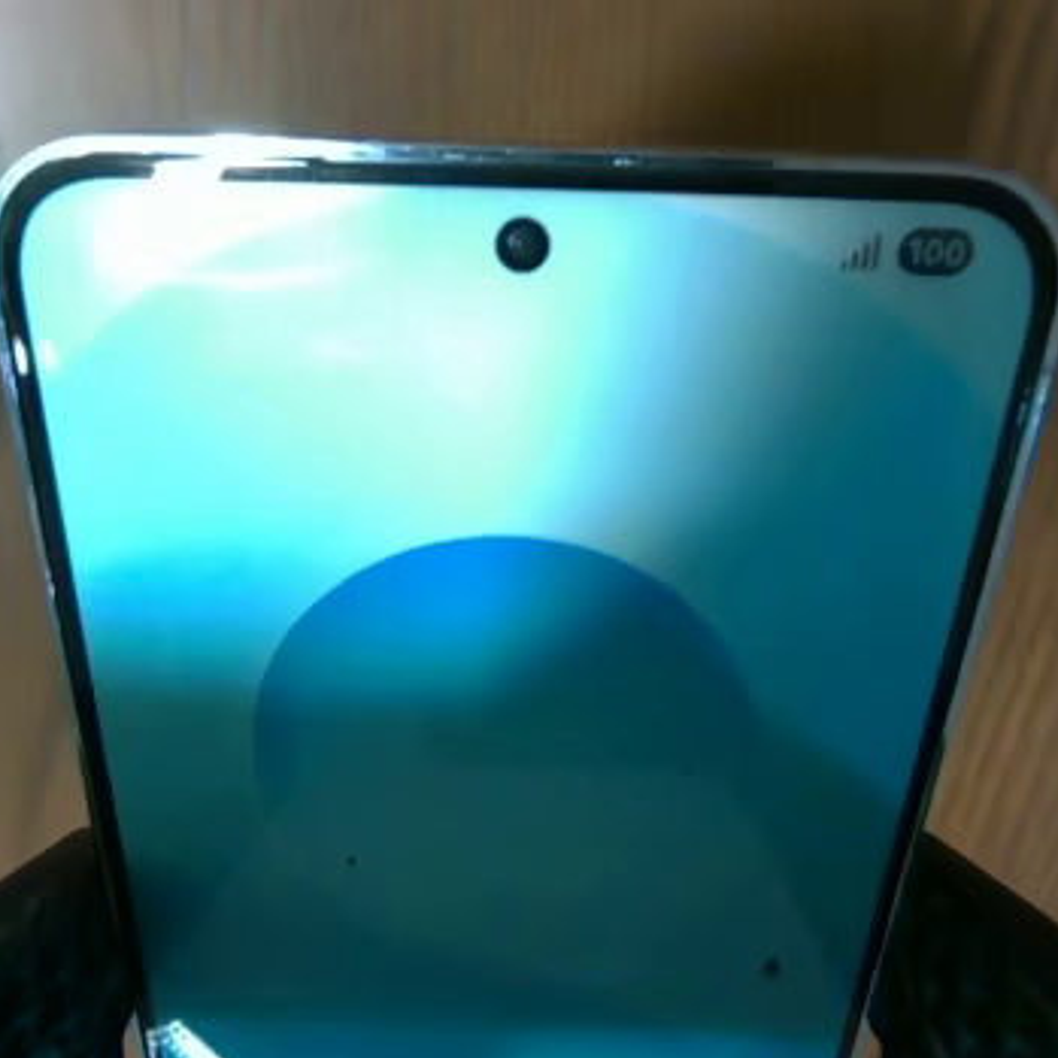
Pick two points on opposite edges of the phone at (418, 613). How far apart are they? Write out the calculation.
Real size ≈ 7.2 cm
Edge pixels: (56, 613), (980, 613)
Size in pixels = 980 - 56 = 924 px
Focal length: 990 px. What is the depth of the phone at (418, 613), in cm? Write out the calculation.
Distance = focal length · real size / size in pixels = 990 · 7.2 / 924 = 7.7 cm
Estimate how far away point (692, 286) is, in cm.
6.6
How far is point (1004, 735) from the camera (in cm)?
32.0
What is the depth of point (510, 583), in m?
0.075
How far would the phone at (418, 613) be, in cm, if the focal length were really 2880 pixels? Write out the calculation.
Distance = focal length · real size / size in pixels = 2880 · 7.2 / 924 = 22.4 cm
